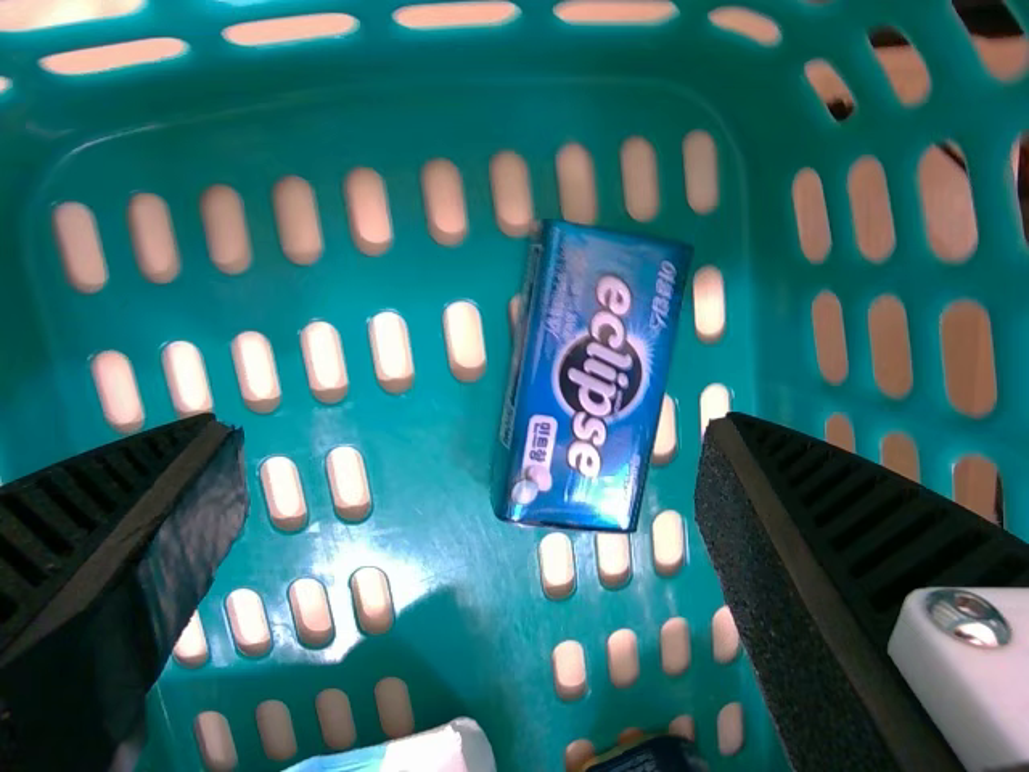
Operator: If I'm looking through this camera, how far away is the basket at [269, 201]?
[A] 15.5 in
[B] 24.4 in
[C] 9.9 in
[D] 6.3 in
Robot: [D]
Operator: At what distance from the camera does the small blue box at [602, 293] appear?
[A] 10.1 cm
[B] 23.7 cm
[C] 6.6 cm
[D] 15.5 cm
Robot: [D]
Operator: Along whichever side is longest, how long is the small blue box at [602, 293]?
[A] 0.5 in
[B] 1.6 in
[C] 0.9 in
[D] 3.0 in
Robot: [D]
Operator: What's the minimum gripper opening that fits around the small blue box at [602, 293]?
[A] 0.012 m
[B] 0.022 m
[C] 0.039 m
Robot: [C]
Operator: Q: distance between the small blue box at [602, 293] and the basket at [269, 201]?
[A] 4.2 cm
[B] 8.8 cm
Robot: [B]
